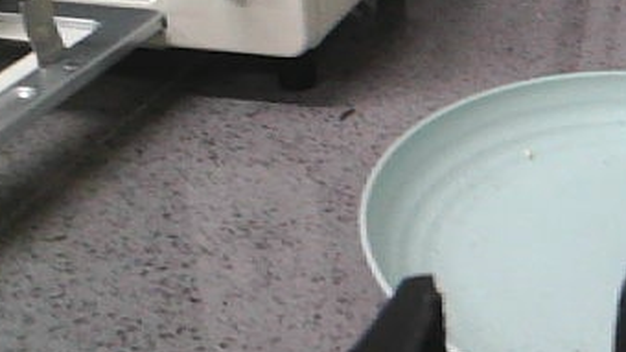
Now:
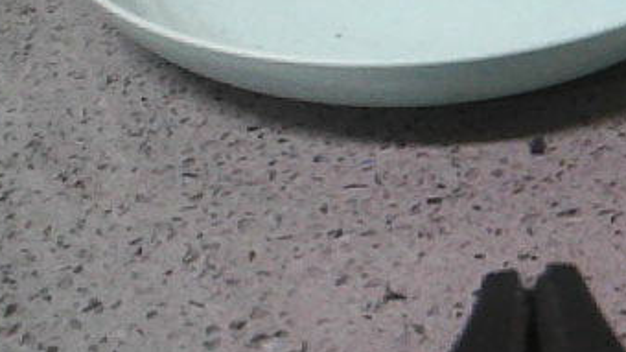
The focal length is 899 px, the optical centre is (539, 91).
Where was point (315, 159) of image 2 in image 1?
out of view
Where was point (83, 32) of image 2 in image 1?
[361, 308]
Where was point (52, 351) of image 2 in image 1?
out of view
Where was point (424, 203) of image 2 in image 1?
out of view
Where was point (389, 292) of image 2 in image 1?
out of view
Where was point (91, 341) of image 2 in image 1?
out of view
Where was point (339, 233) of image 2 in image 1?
out of view
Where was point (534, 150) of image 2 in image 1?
out of view
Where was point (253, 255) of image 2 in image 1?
out of view
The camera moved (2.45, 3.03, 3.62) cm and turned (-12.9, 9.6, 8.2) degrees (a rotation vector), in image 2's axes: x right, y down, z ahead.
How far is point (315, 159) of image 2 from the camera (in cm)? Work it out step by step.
Same point in image 1: out of view, so can't triangulate
Depth ≈ 20.1 cm
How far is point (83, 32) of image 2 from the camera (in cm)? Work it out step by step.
Same point in image 1: (361, 308)
Lens distortion: small
Corrected for the turn = (361, 308) rotated by (12.9, -9.6, -8.2) degrees = (225, 141)
Shift in x = 225 - 83 = 142 px
Pixels from centre = 225 - 539 = -314 px
Depth = (focal length × move right - pixels from centre × move ahead) / shift = (899 × 2.45 - (-314) × 3.62) / 142 = (2202.55 - (-1136.68)) / 142 = 3339.23 / 142 = 23.5 cm
